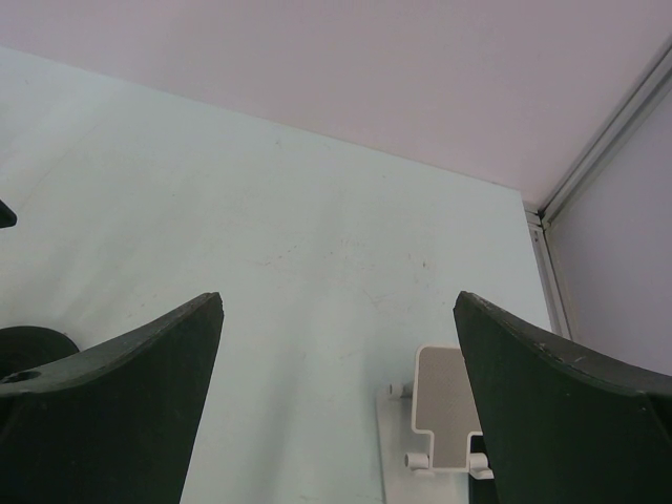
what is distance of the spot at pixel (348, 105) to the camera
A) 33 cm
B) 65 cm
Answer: B)
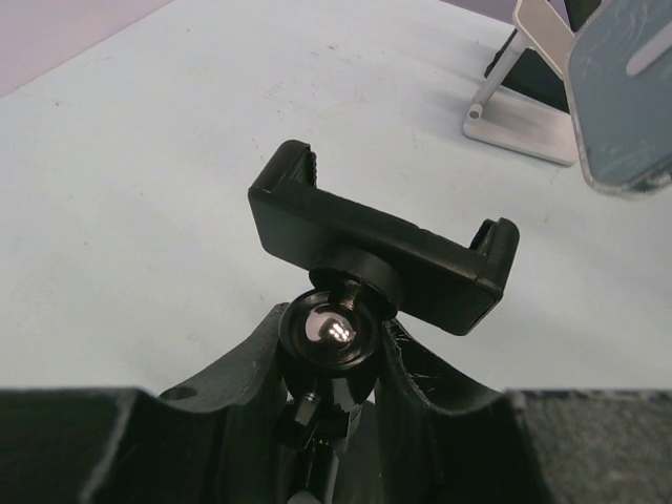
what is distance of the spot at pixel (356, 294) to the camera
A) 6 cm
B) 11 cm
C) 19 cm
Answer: B)
